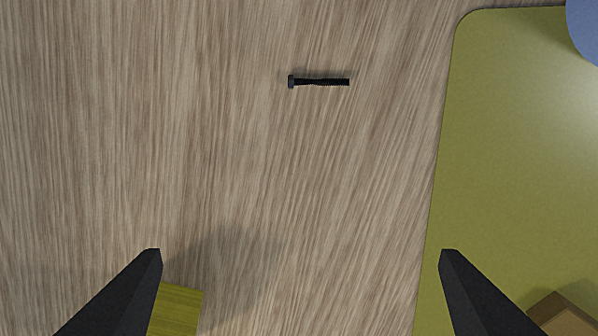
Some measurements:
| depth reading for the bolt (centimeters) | 21.8 |
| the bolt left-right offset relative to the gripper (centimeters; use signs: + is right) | +0.8 |
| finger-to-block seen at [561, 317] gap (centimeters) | 26.2 |
